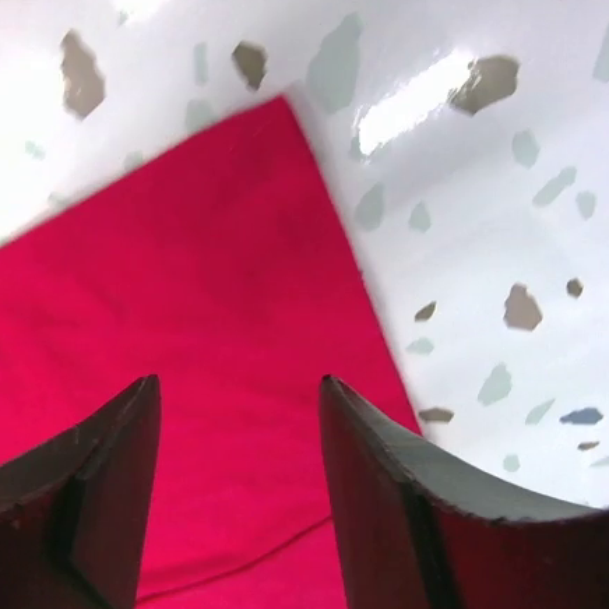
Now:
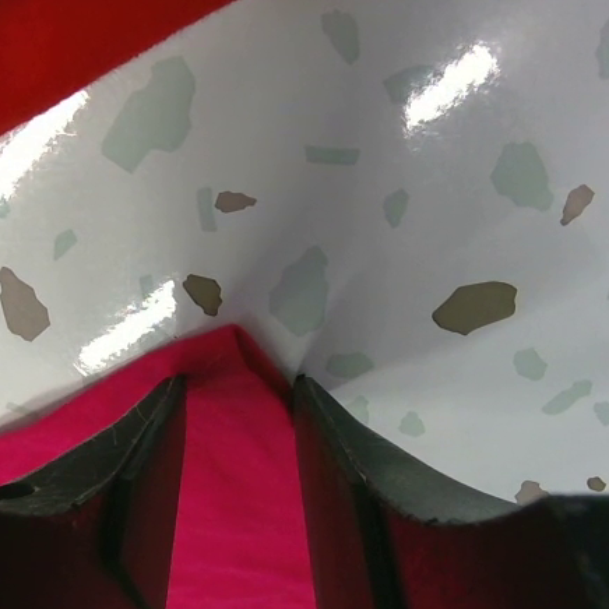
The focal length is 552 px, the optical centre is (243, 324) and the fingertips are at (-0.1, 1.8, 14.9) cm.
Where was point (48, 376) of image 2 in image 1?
[94, 157]
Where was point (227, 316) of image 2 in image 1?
[273, 87]
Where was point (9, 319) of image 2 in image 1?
[66, 93]
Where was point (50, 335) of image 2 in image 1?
[104, 110]
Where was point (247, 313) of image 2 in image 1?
[290, 83]
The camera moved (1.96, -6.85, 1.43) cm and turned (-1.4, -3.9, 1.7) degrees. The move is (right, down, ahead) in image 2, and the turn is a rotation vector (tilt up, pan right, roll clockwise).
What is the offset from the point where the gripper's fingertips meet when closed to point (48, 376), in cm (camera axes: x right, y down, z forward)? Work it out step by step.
In image 1: (94, 157)
Lens distortion: small
With the camera's turn undone = (94, 157) rotated by (1.4, 3.9, -1.7) degrees = (128, 149)
Shift in y = 149 - 376 = -227 px
Pixels from centre = 149 - 324 = -175 px
Depth = (focal length * move down - pixels from centre * move ahead) / shift = (552 * (-6.85) - (-175) * 1.43) / (-227) = (-3781.2 - (-250.25)) / (-227) = -3530.95 / (-227) = 15.6 cm
Right of the camera = (x - centre x) * depth / focal length = (48 - 243) * 15.6 / 552 = -5.5 cm
Down from the camera = (y - centre y) * depth / focal length = (376 - 324) * 15.6 / 552 = 1.5 cm
Offset = (right, down, depth) - fingertips = (-5.5, 1.5, 15.6) - (-0.1, 1.8, 14.9) = (-5.4, -0.3, 0.7) cm
Between the fingers? no
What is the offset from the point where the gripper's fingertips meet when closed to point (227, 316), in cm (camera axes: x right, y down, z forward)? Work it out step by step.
In image 1: (273, 87)
Lens distortion: small
With the camera's turn undone = (273, 87) rotated by (1.4, 3.9, -1.7) degrees = (304, 68)
Shift in y = 68 - 316 = -248 px
Pixels from centre = 68 - 324 = -256 px
Depth = (focal length * move down - pixels from centre * move ahead) / shift = (552 * (-6.85) - (-256) * 1.43) / (-248) = (-3781.2 - (-366.08)) / (-248) = -3415.12 / (-248) = 13.8 cm
Right of the camera = (x - centre x) * depth / focal length = (227 - 243) * 13.8 / 552 = -0.4 cm
Down from the camera = (y - centre y) * depth / focal length = (316 - 324) * 13.8 / 552 = -0.2 cm
Offset = (right, down, depth) - fingertips = (-0.4, -0.2, 13.8) - (-0.1, 1.8, 14.9) = (-0.3, -2.0, -1.1) cm
Between the fingers? no
